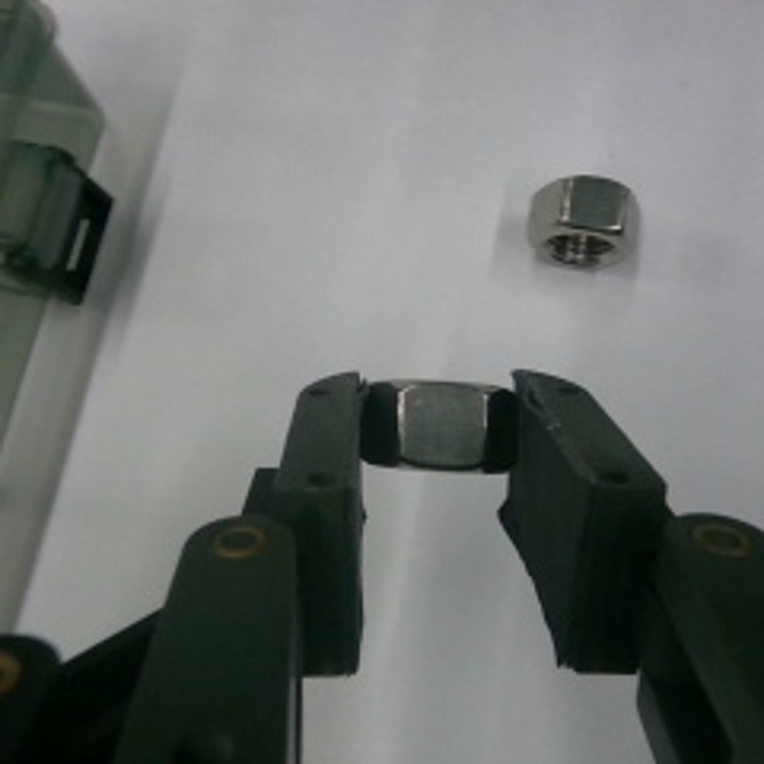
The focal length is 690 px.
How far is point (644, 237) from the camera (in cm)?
16.0
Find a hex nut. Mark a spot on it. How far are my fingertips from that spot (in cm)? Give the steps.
Where the fingertips would meet: at (440, 428), depth ≈ 11.4 cm
Hex nut: at (580, 218), depth ≈ 13.9 cm
Ahead = object depth − fingertip depth = 13.9 − 11.4 = 2.5 cm
Right of the fingertips ≈ 3.0 cm
Down from the fingertips ≈ -4.1 cm
Straight-line distance = √(ahead² + right² + down²) = √(2.5² + 3.0² + (-4.1)²) = 5.7 cm
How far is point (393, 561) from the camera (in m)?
0.147
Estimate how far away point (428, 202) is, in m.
0.164
